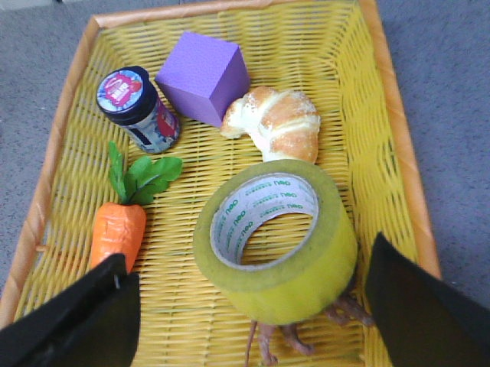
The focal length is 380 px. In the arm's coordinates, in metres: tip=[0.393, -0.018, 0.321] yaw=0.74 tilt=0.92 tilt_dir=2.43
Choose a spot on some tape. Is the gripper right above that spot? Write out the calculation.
Tape: at (285, 290)
Where the gripper would land: (291, 355)
Gap right in the image ≈ 0.002 m
Gap up in the image ≈ 0.026 m
Image right, in the arm's axes = (cos(yaw), sin(yaw)) = (cos(0.74), sin(0.74)) = (0.738, 0.674)
Image up, in the arm's axes = (-sin(yaw), cos(yaw)) = (-0.674, 0.738)
Move = gap right · image right + gap up · image up = 0.002 · (0.738, 0.674) + 0.026 · (-0.674, 0.738) = (-0.016, 0.021) m
Goal = tip + move = (0.393, -0.018) + (-0.016, 0.021) = (0.377, 0.003) m
Length of the move = √((-0.016)² + 0.021²) = 0.026 m
Lined up (within 0.02 m)? 0.026 ≥ 0.02, so no
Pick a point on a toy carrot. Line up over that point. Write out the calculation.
Toy carrot: at (119, 222)
Where the gripper would land: (291, 355)
Gap right in the image ≈ -0.130 m
Gap up in the image ≈ 0.097 m
Image right, in the arm's axes = (cos(yaw), sin(yaw)) = (cos(0.74), sin(0.74)) = (0.738, 0.674)
Image up, in the arm's axes = (-sin(yaw), cos(yaw)) = (-0.674, 0.738)
Move = gap right · image right + gap up · image up = -0.130 · (0.738, 0.674) + 0.097 · (-0.674, 0.738) = (-0.161, -0.016) m
Goal = tip + move = (0.393, -0.018) + (-0.161, -0.016) = (0.232, -0.034) m
Length of the move = √((-0.161)² + (-0.016)²) = 0.162 m
Already lined up (within 0.02 m)? 0.162 ≥ 0.02, so no
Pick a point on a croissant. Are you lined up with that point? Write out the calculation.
Croissant: at (279, 120)
Where the gripper would land: (291, 355)
Gap right in the image ≈ 0.007 m (as if seen from straight overhead; perspective puts the point's pixel left of the landing spot)
Gap up in the image ≈ 0.175 m
Image right, in the arm's axes = (cos(yaw), sin(yaw)) = (cos(0.74), sin(0.74)) = (0.738, 0.674)
Image up, in the arm's axes = (-sin(yaw), cos(yaw)) = (-0.674, 0.738)
Move = gap right · image right + gap up · image up = 0.007 · (0.738, 0.674) + 0.175 · (-0.674, 0.738) = (-0.113, 0.134) m
Goal = tip + move = (0.393, -0.018) + (-0.113, 0.134) = (0.280, 0.116) m
Length of the move = √((-0.113)² + 0.134²) = 0.175 m
Lined up (within 0.02 m)? 0.175 ≥ 0.02, so no
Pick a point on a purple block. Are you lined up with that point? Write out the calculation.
Purple block: at (203, 76)
Where the gripper would land: (291, 355)
Gap right in the image ≈ -0.057 m
Gap up in the image ≈ 0.215 m
Image right, in the arm's axes = (cos(yaw), sin(yaw)) = (cos(0.74), sin(0.74)) = (0.738, 0.674)
Image up, in the arm's axes = (-sin(yaw), cos(yaw)) = (-0.674, 0.738)
Move = gap right · image right + gap up · image up = -0.057 · (0.738, 0.674) + 0.215 · (-0.674, 0.738) = (-0.187, 0.120) m
Goal = tip + move = (0.393, -0.018) + (-0.187, 0.120) = (0.206, 0.102) m
Length of the move = √((-0.187)² + 0.120²) = 0.222 m
Lined up (within 0.02 m)? 0.222 ≥ 0.02, so no
